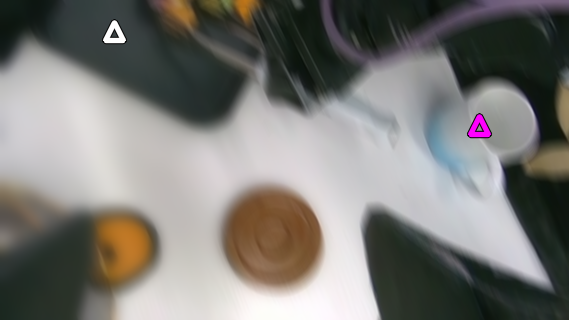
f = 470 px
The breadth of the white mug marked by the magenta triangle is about 11.4 cm.
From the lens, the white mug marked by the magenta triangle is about 55.3 cm away.
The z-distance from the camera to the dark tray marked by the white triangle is 53.1 cm.
